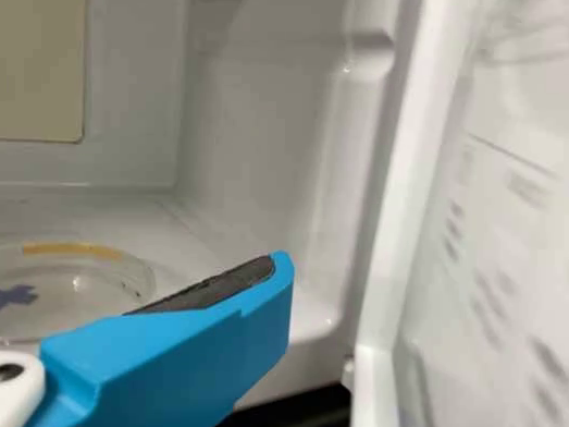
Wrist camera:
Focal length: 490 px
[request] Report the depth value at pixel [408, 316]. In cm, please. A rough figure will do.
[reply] 20 cm
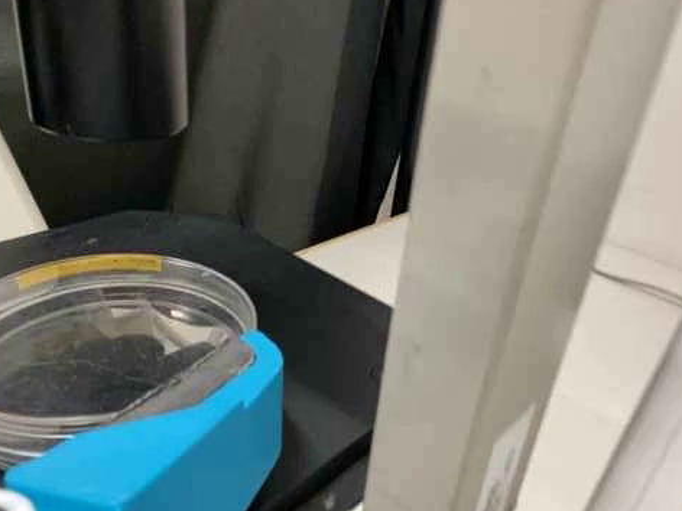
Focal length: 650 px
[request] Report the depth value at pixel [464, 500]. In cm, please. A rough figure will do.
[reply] 13 cm
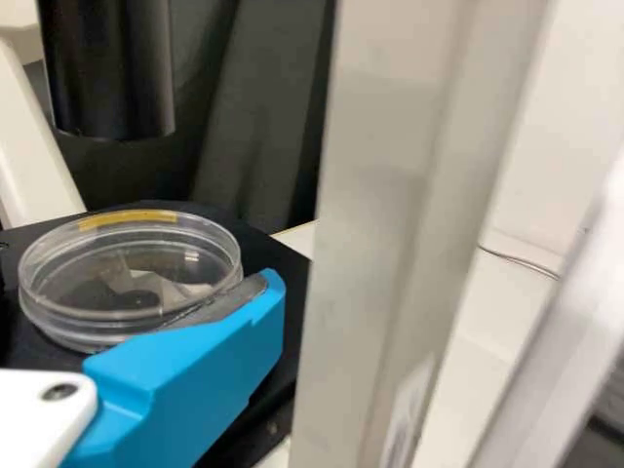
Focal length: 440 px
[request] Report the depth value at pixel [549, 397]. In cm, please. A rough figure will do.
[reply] 12 cm
